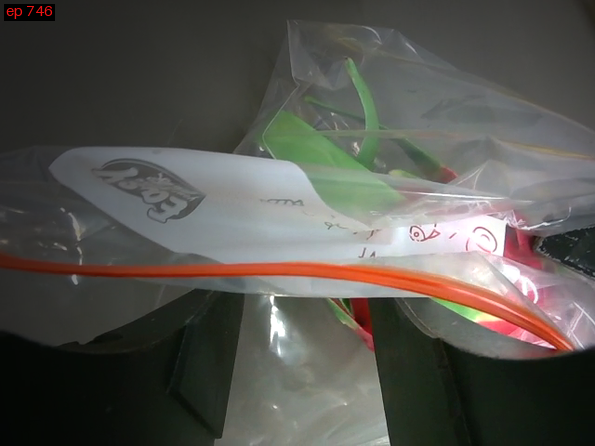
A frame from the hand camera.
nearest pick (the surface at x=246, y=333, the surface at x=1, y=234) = The surface at x=1, y=234
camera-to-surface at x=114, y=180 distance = 9.1 cm
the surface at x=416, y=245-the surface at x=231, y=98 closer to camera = The surface at x=416, y=245
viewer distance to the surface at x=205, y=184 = 9.1 cm
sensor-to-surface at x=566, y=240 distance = 13.4 cm
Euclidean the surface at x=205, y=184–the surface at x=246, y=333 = 11.0 cm
